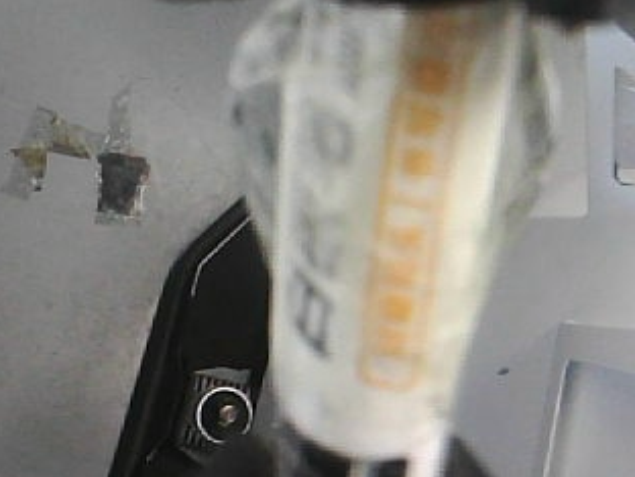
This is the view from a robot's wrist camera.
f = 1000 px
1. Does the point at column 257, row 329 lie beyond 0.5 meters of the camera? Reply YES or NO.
YES
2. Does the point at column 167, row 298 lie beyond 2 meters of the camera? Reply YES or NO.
NO
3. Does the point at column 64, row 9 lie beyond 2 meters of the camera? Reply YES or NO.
NO
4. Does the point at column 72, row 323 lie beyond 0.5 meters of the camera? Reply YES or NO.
YES
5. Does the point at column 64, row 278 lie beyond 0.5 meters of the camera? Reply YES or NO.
YES
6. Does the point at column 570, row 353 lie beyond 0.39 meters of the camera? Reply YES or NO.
YES
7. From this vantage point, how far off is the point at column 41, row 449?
about 0.995 meters
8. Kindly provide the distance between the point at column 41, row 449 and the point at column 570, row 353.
about 0.643 meters
